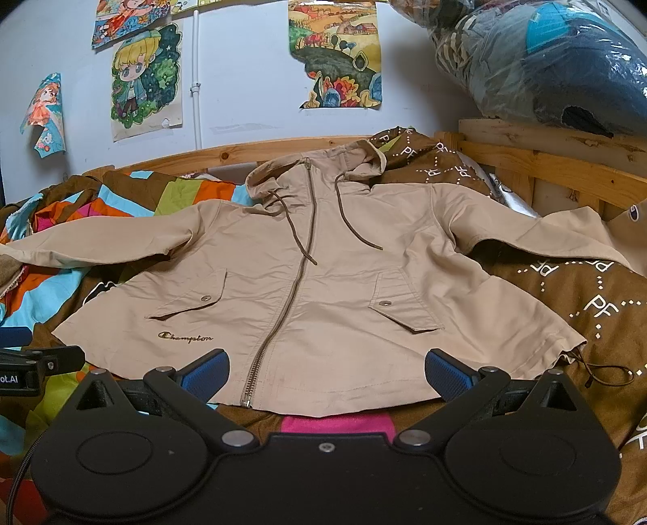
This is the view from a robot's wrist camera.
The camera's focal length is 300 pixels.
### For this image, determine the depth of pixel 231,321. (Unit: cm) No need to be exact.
35cm

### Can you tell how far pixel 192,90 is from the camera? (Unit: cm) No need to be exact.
70cm

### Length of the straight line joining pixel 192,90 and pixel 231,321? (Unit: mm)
761mm

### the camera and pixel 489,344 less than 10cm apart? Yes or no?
no

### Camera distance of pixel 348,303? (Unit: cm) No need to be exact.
38cm

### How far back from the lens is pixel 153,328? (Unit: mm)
329mm

